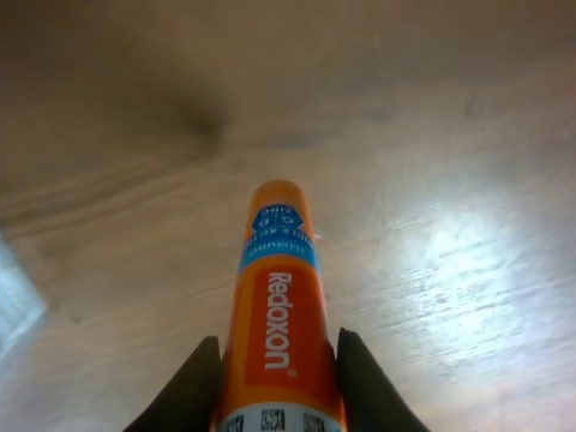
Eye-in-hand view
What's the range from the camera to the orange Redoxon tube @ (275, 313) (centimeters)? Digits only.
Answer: 9.0
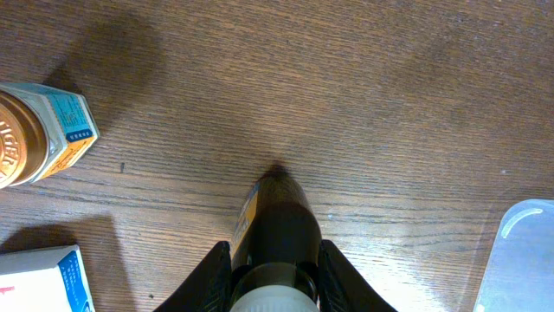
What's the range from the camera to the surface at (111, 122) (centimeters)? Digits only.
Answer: 15.3
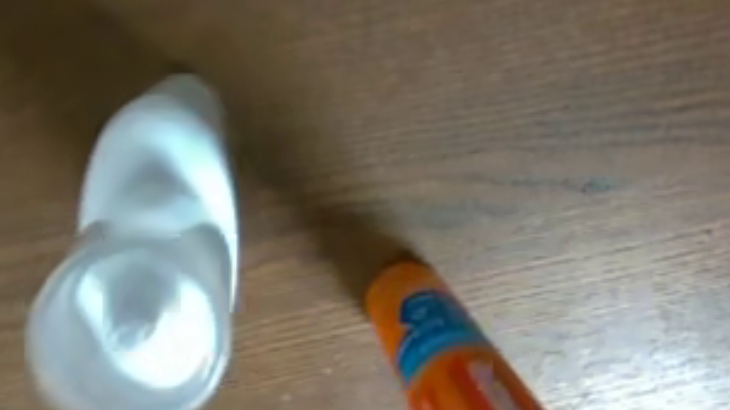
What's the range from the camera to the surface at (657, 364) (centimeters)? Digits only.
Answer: 29.0
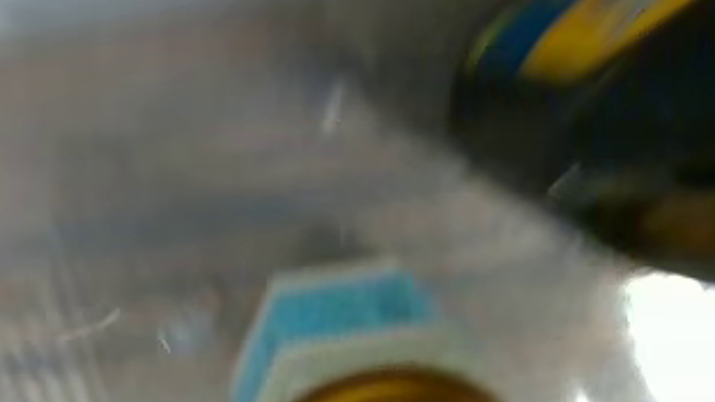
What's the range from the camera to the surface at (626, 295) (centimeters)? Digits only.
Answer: 15.1
